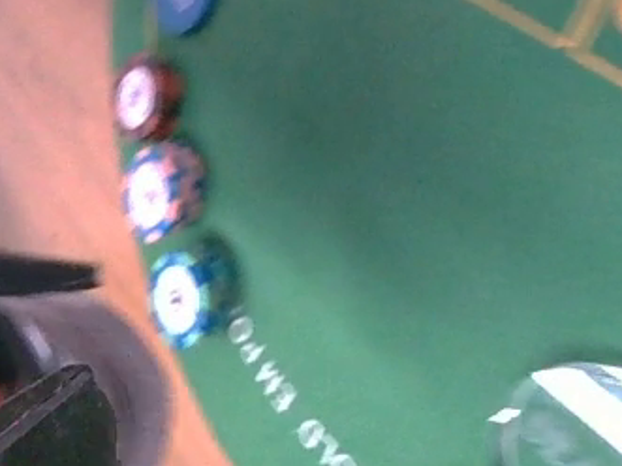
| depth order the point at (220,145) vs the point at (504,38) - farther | the point at (220,145) |
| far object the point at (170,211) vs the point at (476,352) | the point at (170,211) |
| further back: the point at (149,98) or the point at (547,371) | the point at (149,98) |
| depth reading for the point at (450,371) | 23.5 cm |
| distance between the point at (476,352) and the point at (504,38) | 9.6 cm |
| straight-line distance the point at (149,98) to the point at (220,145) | 4.1 cm |
